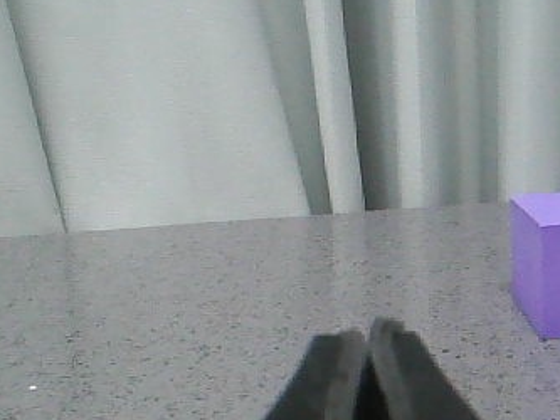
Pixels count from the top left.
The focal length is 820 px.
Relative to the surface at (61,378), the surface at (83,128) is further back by 26 centimetres.
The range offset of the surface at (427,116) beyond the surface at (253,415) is 30 centimetres.
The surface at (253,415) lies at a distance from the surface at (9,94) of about 40 centimetres.
